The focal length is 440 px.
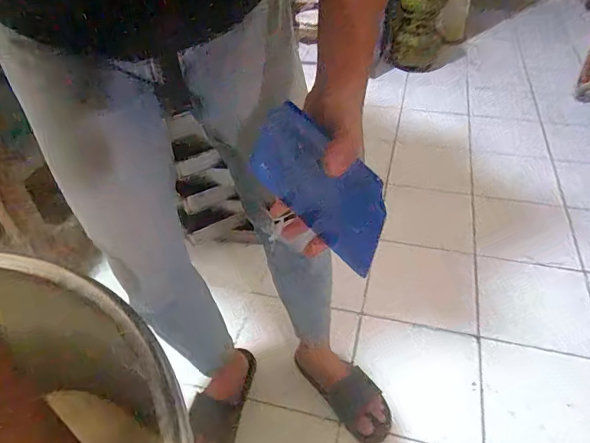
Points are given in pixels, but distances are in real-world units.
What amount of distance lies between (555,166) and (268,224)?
1.417 meters

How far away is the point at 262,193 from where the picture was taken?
70.0 centimetres

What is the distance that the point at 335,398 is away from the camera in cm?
98.2

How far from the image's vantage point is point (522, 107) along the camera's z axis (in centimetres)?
218.1

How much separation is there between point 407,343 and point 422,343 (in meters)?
0.042

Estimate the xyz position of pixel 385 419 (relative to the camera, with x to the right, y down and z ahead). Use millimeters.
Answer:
(189, 414, 917)

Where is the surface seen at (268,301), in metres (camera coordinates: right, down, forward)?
(-0.069, 0.213, 1.171)

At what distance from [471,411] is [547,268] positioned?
51.3cm

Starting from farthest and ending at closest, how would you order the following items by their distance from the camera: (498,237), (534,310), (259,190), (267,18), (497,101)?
1. (497,101)
2. (498,237)
3. (534,310)
4. (259,190)
5. (267,18)

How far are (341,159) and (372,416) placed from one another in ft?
2.457

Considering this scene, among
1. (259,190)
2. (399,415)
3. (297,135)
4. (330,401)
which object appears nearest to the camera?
(297,135)

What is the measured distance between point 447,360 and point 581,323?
1.354 ft

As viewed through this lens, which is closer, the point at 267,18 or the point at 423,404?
the point at 267,18

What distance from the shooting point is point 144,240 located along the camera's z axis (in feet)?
2.100

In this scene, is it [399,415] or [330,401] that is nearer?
[330,401]

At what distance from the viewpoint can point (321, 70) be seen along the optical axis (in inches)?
16.89

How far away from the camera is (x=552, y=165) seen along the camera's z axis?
1.676m

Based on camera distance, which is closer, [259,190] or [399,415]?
[259,190]

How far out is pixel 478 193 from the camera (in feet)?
5.150

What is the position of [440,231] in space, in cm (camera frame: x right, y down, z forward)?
(53.2, 3.8, 160.3)

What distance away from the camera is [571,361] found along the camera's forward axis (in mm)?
1004

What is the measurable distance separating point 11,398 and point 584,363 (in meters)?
1.127

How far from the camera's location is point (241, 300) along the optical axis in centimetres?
118.7
